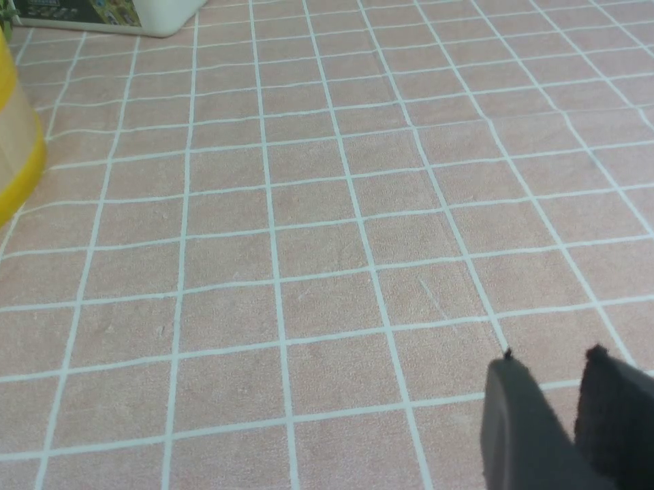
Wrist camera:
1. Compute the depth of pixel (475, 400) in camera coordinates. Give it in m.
0.250 m.
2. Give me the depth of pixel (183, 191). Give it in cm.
36.3 cm.
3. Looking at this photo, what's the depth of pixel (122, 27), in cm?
52.4 cm.
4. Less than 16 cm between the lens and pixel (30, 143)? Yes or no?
No.
